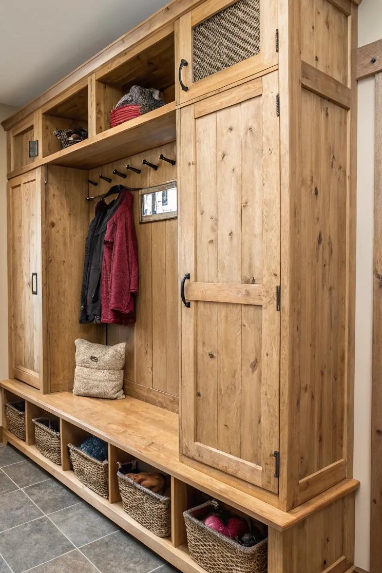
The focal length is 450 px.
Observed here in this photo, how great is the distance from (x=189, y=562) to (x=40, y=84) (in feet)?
10.8

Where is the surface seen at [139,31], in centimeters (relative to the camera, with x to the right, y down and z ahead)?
(-26, -130, 231)

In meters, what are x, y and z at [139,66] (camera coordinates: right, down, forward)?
(-0.29, -1.23, 2.53)

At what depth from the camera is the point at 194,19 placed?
6.53ft

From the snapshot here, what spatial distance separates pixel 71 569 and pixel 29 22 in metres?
2.88

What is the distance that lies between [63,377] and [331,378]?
2.13 metres

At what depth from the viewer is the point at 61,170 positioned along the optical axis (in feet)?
11.0

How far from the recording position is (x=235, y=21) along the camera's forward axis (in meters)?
1.83

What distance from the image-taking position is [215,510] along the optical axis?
6.80ft

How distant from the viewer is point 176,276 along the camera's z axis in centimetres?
279

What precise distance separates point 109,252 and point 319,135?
169 centimetres

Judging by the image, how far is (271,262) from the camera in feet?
5.50

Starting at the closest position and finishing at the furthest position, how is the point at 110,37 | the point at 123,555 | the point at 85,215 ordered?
the point at 123,555, the point at 110,37, the point at 85,215

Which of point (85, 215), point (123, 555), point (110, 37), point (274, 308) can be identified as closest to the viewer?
point (274, 308)

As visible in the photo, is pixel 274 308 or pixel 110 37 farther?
pixel 110 37

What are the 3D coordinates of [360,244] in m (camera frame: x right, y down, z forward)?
(0.72, -0.18, 1.95)

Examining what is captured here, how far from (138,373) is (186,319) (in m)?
1.22

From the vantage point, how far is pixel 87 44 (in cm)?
277

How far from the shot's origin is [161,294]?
9.48ft

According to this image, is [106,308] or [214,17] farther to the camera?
[106,308]

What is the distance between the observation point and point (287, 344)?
5.37 feet

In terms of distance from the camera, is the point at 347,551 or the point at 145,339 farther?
the point at 145,339

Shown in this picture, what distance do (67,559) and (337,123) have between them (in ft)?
7.80
